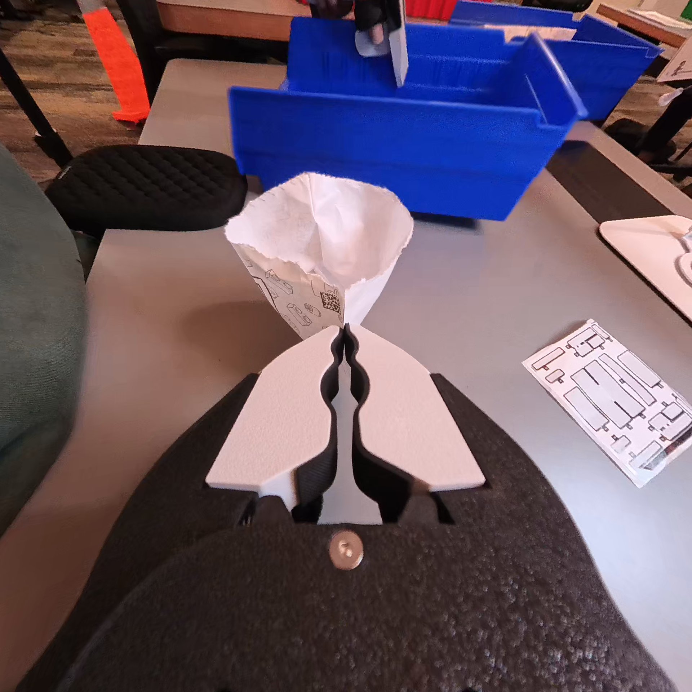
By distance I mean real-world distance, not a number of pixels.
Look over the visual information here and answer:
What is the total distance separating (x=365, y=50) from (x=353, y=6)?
0.154 feet

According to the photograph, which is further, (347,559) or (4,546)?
(4,546)

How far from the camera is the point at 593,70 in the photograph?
47.2 centimetres

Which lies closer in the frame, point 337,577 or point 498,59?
point 337,577

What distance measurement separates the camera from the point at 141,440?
0.600ft

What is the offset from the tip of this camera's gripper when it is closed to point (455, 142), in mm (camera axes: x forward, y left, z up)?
(103, -93, 166)

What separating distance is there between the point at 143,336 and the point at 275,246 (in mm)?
144

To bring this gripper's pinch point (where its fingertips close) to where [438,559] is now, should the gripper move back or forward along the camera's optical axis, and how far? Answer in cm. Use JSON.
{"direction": "back", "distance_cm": 9.6}

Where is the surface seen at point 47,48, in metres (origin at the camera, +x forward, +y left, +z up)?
(2.249, 2.310, 2.301)

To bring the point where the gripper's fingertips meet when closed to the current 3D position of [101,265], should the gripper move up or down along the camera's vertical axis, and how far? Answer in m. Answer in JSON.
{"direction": "up", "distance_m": 0.063}

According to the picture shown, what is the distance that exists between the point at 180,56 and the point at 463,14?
60.2 centimetres

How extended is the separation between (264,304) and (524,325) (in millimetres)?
234

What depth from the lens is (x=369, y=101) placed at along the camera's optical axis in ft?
0.737

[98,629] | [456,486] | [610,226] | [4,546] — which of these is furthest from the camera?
[610,226]

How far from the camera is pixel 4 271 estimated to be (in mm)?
167

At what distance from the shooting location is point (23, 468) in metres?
0.156

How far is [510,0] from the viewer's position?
4177 millimetres

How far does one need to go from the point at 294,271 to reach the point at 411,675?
0.397 ft

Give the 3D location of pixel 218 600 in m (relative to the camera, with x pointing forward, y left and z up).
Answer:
(0.044, 0.019, -0.038)

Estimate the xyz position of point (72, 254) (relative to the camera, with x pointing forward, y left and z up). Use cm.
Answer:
(22.5, 21.2, 7.1)

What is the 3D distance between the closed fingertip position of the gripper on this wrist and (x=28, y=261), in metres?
0.210

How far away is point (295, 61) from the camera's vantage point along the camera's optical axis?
0.373 meters

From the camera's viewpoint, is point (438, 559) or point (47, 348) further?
point (47, 348)

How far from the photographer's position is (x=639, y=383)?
23.4 cm

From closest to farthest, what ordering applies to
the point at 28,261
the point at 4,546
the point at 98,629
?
1. the point at 98,629
2. the point at 4,546
3. the point at 28,261

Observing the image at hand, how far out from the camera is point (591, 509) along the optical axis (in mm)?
187

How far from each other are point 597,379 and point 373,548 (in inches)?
10.66
